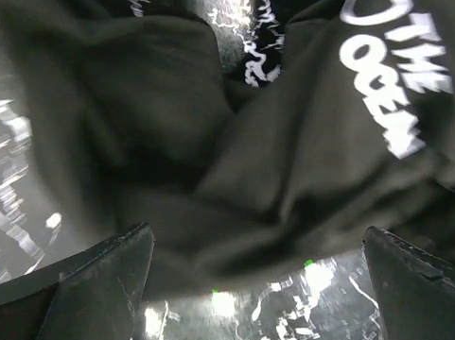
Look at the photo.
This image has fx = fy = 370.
Tell me the along-axis distance from the gripper's tips to the black cloth @ (383, 128). Answer in centimetres. No need to be exact. 3 cm.
In this wrist-cam shot, is the black cloth @ (383, 128) on the left or the right side of the fingers? Right.
